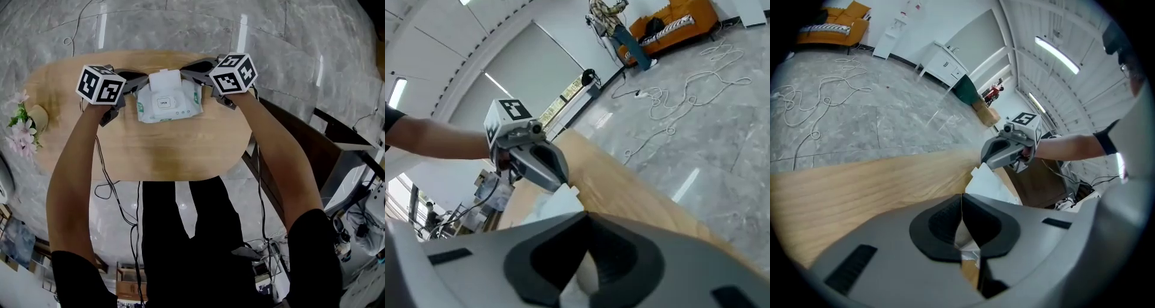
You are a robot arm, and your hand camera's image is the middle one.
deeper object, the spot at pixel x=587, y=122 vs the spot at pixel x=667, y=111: spot at pixel x=587, y=122
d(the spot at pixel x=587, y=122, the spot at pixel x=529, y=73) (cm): 203.0
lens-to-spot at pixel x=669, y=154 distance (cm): 62.4
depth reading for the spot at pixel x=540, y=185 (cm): 19.9
